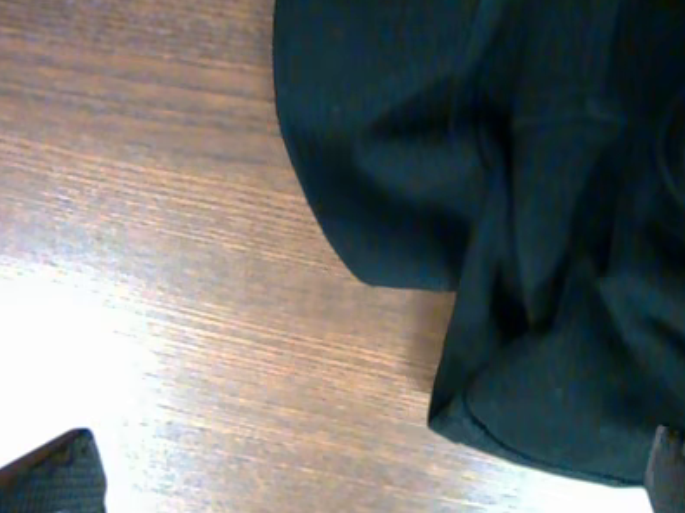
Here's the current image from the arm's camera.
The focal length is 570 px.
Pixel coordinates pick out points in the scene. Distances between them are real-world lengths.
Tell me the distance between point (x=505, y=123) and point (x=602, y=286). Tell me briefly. 52 mm
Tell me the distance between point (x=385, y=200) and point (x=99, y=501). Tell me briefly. 112 mm
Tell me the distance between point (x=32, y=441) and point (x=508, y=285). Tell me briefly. 197 mm
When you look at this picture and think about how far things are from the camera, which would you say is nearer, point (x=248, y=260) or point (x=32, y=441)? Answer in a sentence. Point (x=248, y=260) sits closer.
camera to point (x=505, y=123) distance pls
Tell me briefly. About 156 mm from the camera.
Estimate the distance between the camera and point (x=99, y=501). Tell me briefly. Somewhere near 98 mm.
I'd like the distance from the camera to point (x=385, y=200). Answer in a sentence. Its depth is about 175 mm.
